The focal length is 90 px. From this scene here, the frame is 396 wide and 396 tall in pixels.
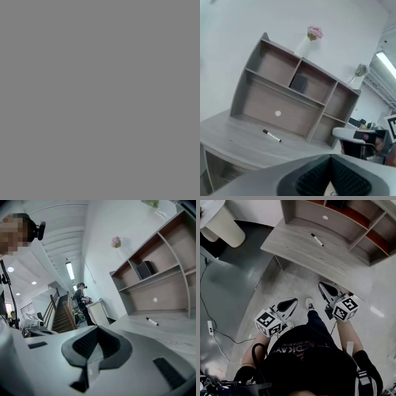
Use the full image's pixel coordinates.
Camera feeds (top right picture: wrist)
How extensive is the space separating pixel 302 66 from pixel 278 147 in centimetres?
55.0

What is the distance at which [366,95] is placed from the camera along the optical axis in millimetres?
3533

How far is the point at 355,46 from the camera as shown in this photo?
73.1 cm

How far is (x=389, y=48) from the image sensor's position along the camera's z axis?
1305 millimetres

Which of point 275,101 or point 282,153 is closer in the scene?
point 282,153

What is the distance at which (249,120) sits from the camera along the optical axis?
25.55 inches

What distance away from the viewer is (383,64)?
1864mm

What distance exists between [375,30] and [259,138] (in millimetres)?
1508

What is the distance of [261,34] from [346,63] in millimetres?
743

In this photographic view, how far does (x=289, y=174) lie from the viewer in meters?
0.064

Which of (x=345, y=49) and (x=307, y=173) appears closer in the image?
(x=307, y=173)

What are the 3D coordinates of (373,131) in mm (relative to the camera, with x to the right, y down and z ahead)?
(153, 69, 141)

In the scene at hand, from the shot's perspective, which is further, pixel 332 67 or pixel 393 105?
pixel 393 105

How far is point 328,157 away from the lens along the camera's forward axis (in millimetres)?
88

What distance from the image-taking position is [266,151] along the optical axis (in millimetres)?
417

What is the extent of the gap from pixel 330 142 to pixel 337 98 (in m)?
0.409

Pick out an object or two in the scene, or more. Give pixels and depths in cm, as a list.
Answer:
- marker (271, 135): 56.1 cm

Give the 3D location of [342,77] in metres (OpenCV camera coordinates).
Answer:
(0.376, -0.195, 0.748)
